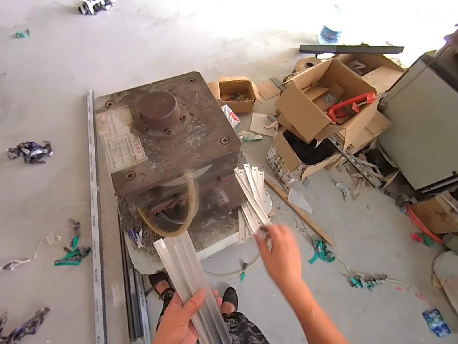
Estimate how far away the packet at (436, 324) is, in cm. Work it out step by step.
Edges: (428, 309), (444, 336)
True size: about 18.9 cm
Apparent size = sqrt((444 - 428)^2 + (336 - 309)^2) = 31 px
Focal length: about 200 px
Depth = focal length * true size / apparent size = 200 * 18.9 / 31 = 121.9 cm
